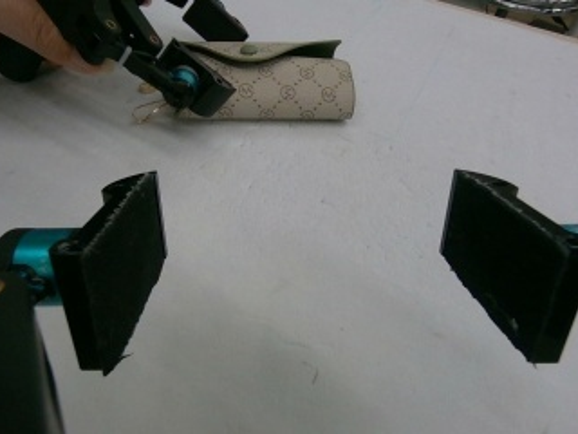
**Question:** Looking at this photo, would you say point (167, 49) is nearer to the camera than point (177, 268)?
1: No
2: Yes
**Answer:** 1

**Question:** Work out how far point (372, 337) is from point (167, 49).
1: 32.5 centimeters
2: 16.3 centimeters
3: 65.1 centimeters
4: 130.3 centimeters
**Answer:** 2

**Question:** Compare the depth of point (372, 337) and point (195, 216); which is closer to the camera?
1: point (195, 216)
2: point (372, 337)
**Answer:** 2

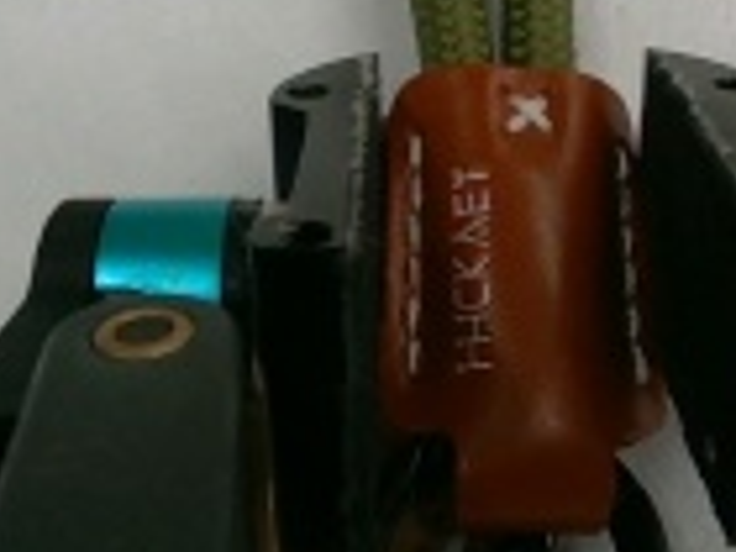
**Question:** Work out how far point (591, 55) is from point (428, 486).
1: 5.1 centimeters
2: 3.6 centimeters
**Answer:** 1

